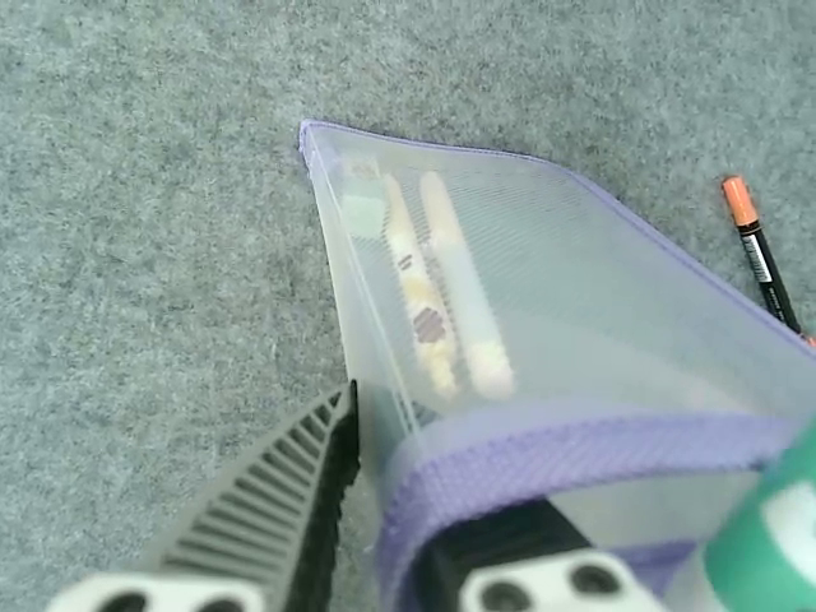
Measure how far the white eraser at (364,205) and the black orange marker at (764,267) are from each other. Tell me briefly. Estimated: 23.2 cm.
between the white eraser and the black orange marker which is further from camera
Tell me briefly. My answer is the black orange marker.
